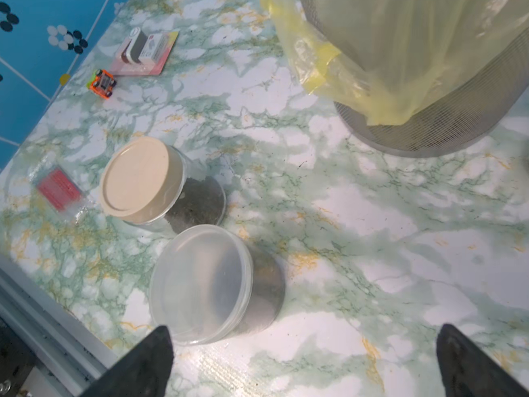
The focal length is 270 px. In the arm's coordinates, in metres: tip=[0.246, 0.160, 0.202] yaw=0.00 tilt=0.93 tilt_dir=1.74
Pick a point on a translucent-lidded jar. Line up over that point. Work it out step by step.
Translucent-lidded jar: at (205, 284)
Where the gripper would land: (341, 331)
Offset right in the picture ≈ -0.097 m
Offset up in the picture ≈ 0.031 m
Picture right, in the arm's axes = (cos(yaw), sin(yaw)) = (cos(0.00), sin(0.00)) = (1.000, 0.000)
Picture up, in the arm's axes = (-sin(yaw), cos(yaw)) = (0.000, 1.000)
Move = offset right * picture right + offset up * picture up = -0.097 * (1.000, 0.000) + 0.031 * (0.000, 1.000) = (-0.097, 0.031) m
New position = tip + move = (0.246, 0.160) + (-0.097, 0.031) = (0.149, 0.191) m
Length of the move = sqrt((-0.097)^2 + 0.031^2) = 0.102 m
Lined up to begin with (within 0.02 m)? 0.102 >= 0.02, so no
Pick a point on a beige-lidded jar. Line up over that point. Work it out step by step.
Beige-lidded jar: at (141, 178)
Where the gripper would land: (341, 331)
Offset right in the picture ≈ -0.175 m
Offset up in the picture ≈ 0.122 m
Picture right, in the arm's axes = (cos(yaw), sin(yaw)) = (cos(0.00), sin(0.00)) = (1.000, 0.000)
Picture up, in the arm's axes = (-sin(yaw), cos(yaw)) = (0.000, 1.000)
Move = offset right * picture right + offset up * picture up = -0.175 * (1.000, 0.000) + 0.122 * (0.000, 1.000) = (-0.175, 0.122) m
New position = tip + move = (0.246, 0.160) + (-0.175, 0.122) = (0.071, 0.282) m
Length of the move = sqrt((-0.175)^2 + 0.122^2) = 0.213 m
Lined up to begin with (within 0.02 m)? 0.213 >= 0.02, so no
